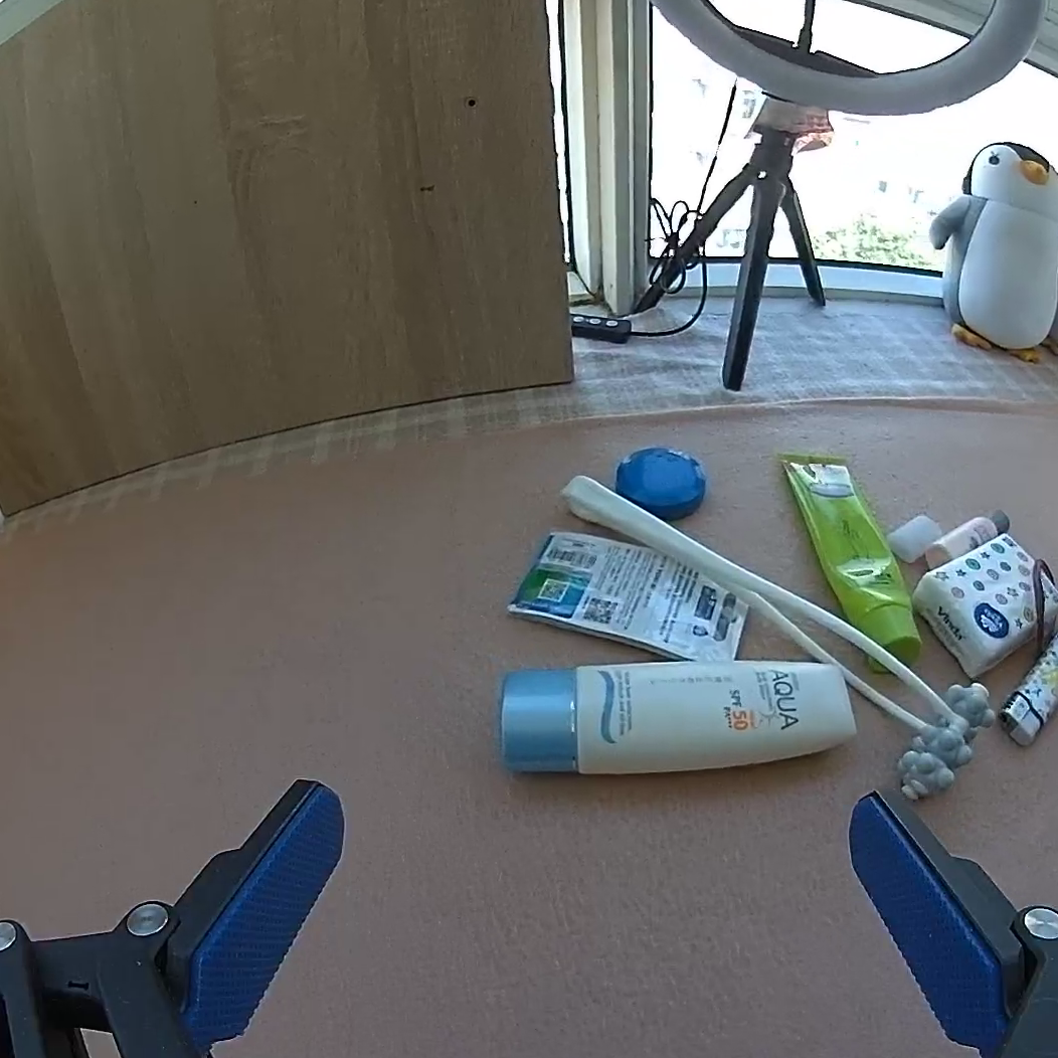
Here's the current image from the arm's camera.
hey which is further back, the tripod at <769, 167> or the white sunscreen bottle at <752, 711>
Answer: The tripod.
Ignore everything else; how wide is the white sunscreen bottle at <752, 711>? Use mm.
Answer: 42mm.
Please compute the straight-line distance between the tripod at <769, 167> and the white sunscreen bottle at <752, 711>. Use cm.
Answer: 37.7cm.
